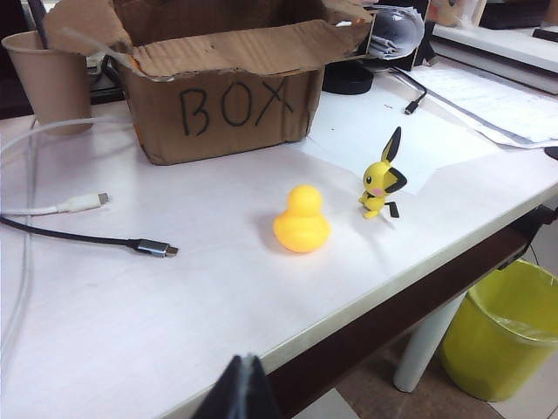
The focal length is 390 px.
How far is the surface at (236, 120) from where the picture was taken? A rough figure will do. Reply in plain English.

Seen from the camera, the surface at (236, 120) lies at a depth of 41 cm.

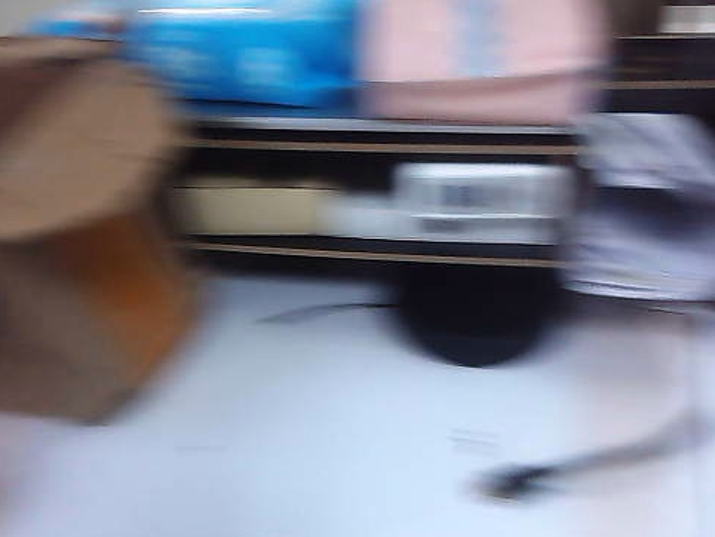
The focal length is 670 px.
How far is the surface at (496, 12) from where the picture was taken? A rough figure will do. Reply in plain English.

Seen from the camera, the surface at (496, 12) lies at a depth of 34 cm.

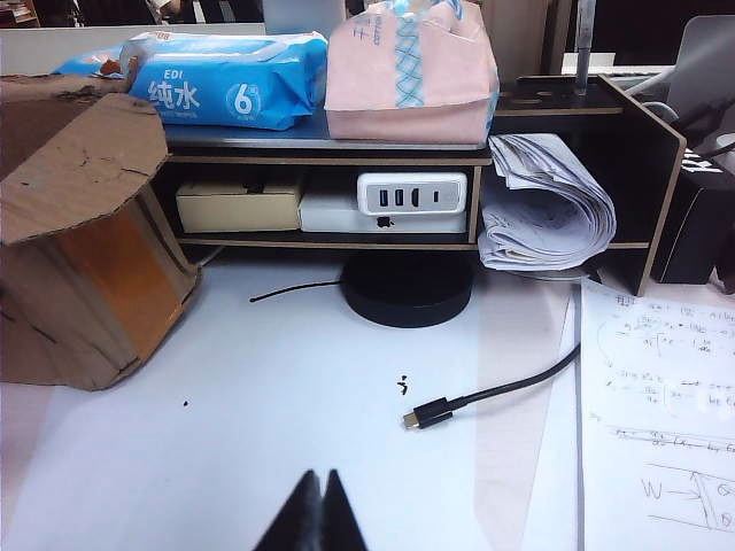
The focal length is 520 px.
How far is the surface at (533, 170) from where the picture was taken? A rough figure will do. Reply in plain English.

Seen from the camera, the surface at (533, 170) lies at a depth of 34 cm.

